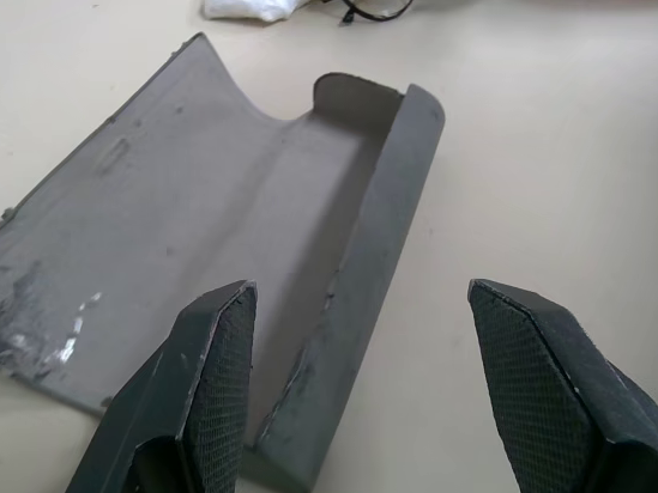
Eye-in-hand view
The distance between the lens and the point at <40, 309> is 14.0 centimeters.
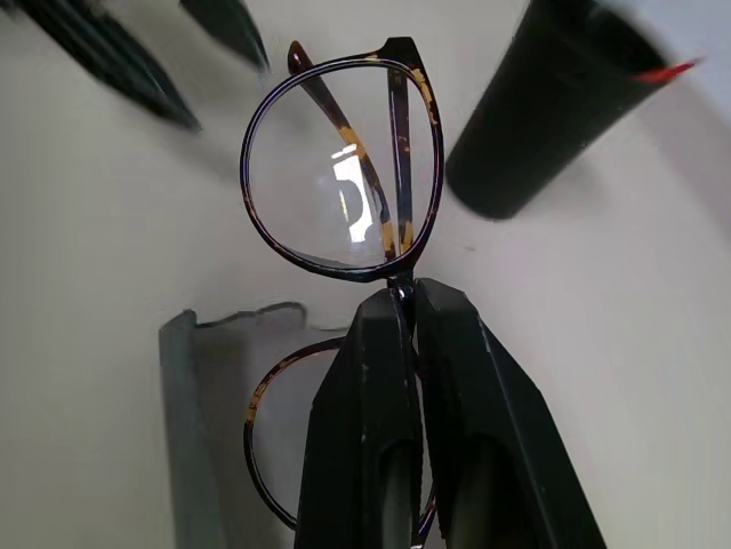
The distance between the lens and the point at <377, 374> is 6.6 centimeters.
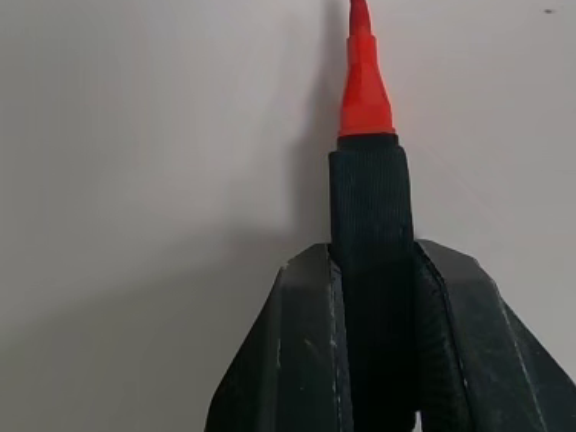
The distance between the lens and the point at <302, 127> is 10.8 centimeters.
